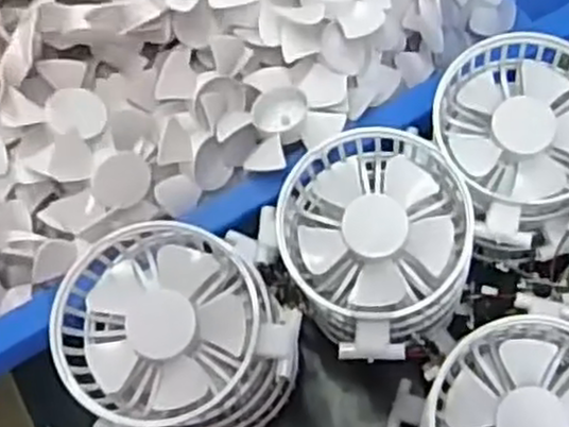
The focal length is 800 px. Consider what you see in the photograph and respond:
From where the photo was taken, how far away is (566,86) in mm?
394

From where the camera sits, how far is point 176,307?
0.373m

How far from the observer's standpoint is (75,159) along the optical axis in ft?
1.406

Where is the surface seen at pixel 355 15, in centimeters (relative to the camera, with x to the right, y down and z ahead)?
(4.2, -11.1, 44.2)

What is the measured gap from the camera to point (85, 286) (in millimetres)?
383

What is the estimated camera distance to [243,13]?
0.464 metres

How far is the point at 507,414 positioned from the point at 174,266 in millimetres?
166

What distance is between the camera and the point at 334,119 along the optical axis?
1.399ft

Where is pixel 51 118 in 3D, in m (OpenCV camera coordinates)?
(-0.119, -0.050, 0.437)

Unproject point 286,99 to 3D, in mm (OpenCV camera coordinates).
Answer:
(3, -63, 441)

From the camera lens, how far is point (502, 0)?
1.707 ft

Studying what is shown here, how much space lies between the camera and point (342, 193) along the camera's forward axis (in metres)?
0.391

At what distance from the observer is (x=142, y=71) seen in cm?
46.6
